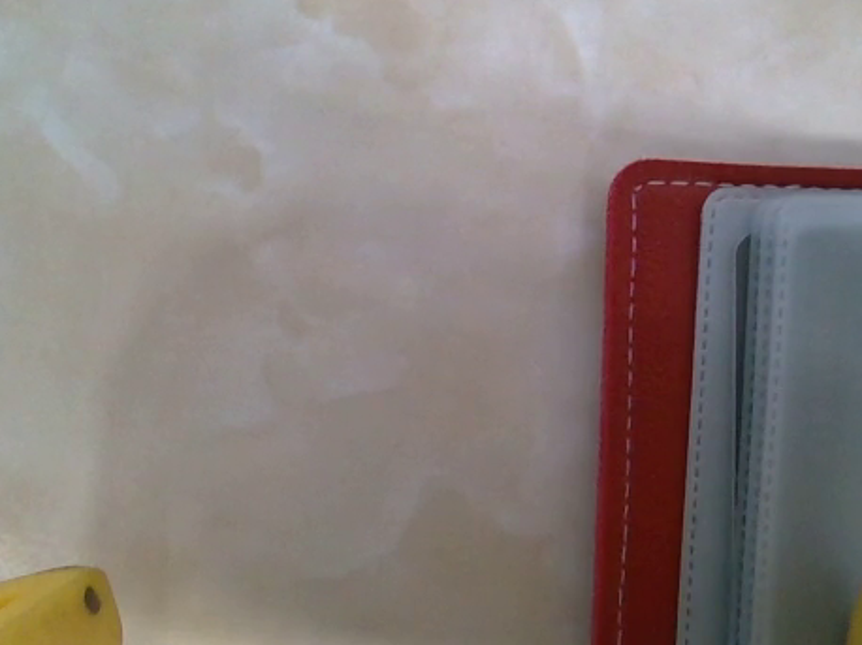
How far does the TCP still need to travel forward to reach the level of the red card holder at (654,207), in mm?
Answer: Around 27 millimeters.
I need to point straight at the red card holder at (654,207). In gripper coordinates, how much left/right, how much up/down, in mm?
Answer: Right by 22 millimeters, then up by 45 millimeters.
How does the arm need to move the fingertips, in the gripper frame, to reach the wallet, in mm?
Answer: Right by 43 millimeters, then up by 32 millimeters, then forward by 12 millimeters.
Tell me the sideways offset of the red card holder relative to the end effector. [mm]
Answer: Right by 22 millimeters.
